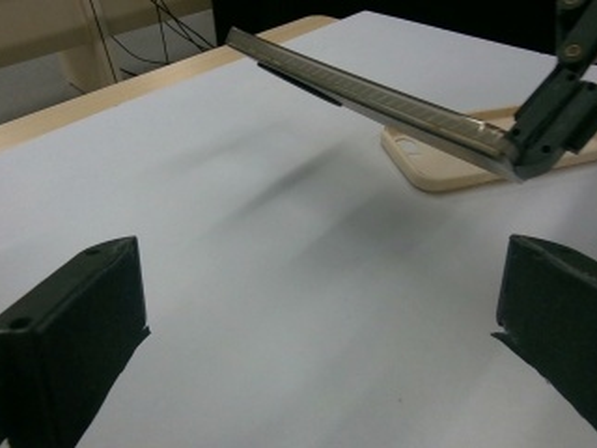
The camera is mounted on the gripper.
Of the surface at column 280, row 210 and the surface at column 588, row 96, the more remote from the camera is the surface at column 280, row 210.
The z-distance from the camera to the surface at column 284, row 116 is 37 centimetres.
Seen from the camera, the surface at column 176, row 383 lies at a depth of 19 centimetres.
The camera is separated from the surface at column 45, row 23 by 137 centimetres.
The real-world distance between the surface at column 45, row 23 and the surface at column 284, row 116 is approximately 145 centimetres.
